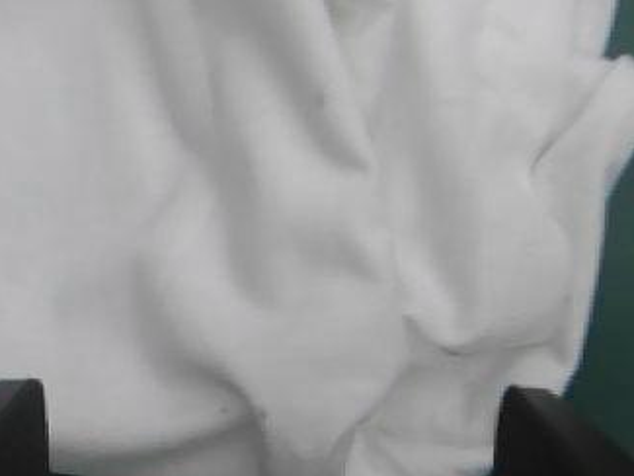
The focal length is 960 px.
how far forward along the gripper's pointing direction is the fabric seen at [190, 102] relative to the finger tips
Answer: 162 mm
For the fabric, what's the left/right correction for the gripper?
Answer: left 21 mm
